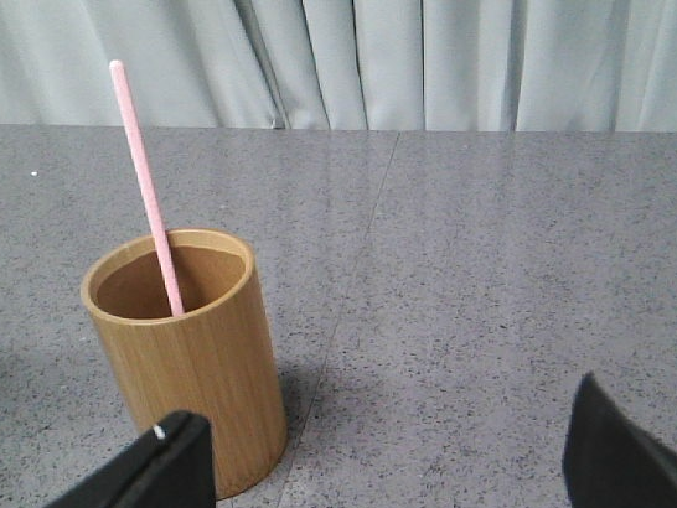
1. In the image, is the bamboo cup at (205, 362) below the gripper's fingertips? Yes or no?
No
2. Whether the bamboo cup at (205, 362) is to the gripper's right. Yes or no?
No
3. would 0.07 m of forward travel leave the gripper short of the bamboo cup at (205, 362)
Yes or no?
Yes
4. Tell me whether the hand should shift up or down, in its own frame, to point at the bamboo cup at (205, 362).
Down
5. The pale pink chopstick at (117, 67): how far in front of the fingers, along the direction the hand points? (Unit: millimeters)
225 mm
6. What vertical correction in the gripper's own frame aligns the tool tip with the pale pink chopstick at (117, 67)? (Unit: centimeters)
Up: 6.4 cm
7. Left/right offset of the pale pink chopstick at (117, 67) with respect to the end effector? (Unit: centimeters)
Left: 13.2 cm
